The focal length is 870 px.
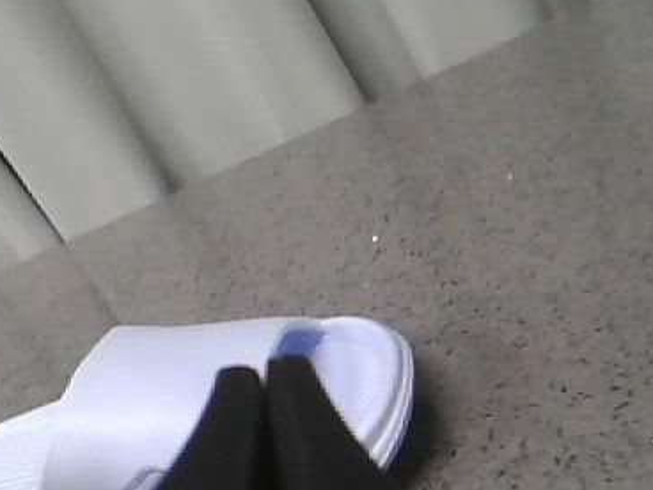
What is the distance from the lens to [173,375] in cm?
31.7

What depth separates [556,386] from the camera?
0.30 metres

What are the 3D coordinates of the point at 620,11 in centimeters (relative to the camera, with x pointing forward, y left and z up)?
(55.7, -18.4, 14.7)

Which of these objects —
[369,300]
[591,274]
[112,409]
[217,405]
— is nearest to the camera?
[217,405]

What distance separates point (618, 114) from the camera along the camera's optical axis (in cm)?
44.5

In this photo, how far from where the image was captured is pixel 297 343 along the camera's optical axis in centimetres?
34.2

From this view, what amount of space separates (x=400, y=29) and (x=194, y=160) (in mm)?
183

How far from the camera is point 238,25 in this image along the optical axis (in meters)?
0.60

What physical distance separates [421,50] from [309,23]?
82 mm

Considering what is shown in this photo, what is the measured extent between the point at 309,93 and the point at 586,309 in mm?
341

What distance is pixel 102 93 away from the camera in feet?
2.06

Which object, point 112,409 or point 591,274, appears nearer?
point 112,409

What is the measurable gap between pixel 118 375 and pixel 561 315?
0.17 m

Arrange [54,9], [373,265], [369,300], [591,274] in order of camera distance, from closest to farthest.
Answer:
[591,274], [369,300], [373,265], [54,9]

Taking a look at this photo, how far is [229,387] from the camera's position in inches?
4.11

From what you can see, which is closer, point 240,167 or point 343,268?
point 343,268

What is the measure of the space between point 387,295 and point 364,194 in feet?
0.38

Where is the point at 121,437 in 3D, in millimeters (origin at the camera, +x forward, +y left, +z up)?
(301, 71, -66)

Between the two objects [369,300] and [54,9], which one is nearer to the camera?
[369,300]

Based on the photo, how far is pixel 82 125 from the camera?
0.63 m

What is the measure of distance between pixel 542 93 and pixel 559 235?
0.16 meters

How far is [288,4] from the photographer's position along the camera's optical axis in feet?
1.96

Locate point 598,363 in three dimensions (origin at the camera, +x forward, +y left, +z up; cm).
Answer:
(30.4, -9.1, -3.9)
